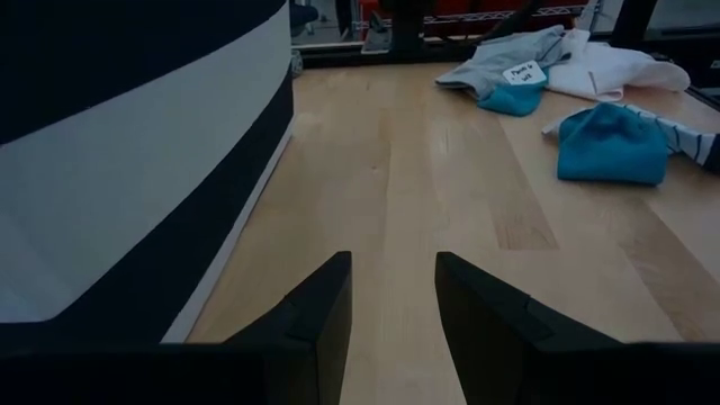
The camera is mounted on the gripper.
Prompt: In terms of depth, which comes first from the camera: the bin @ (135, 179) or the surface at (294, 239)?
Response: the bin @ (135, 179)

